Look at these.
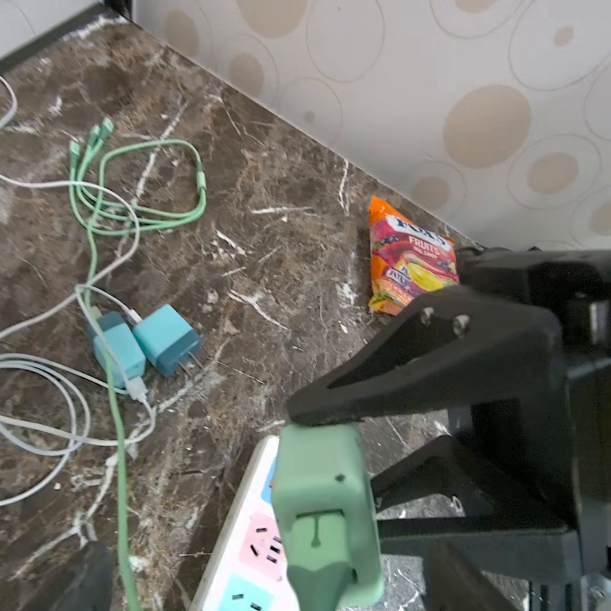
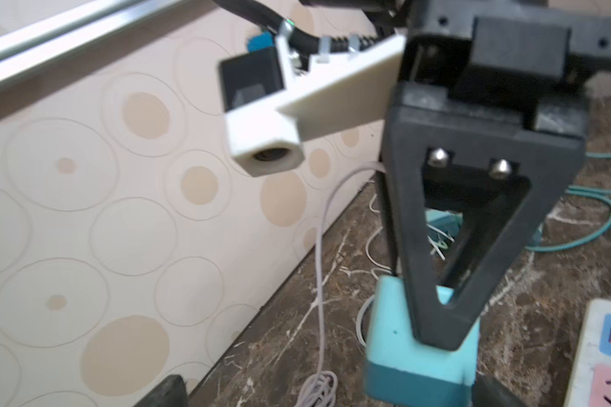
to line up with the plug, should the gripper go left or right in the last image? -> right
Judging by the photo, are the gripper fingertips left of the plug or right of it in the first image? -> right
